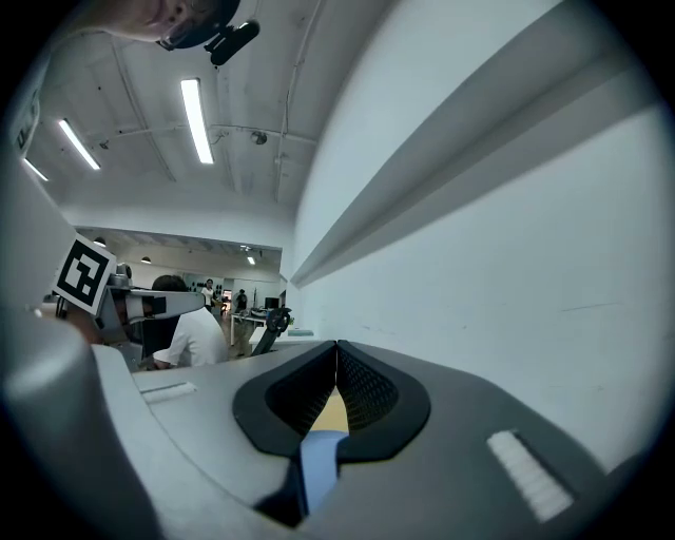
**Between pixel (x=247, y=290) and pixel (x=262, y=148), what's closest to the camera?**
Pixel (x=262, y=148)

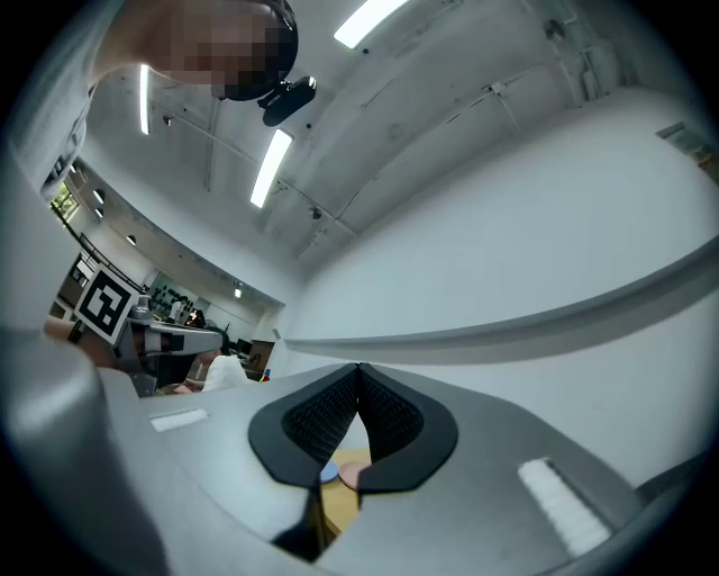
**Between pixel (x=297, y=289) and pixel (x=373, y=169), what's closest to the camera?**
Pixel (x=373, y=169)

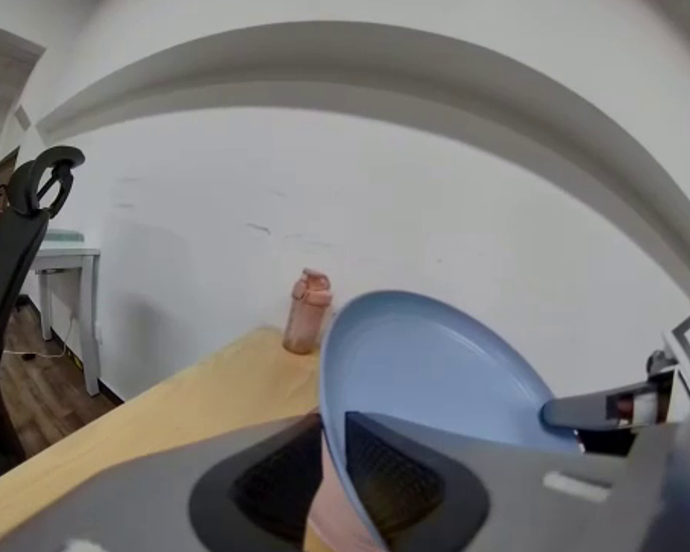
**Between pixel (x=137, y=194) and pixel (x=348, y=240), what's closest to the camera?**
Pixel (x=348, y=240)

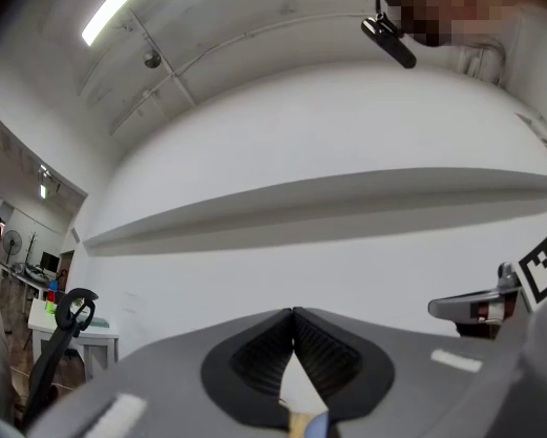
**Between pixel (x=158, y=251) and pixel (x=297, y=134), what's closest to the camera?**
Pixel (x=297, y=134)

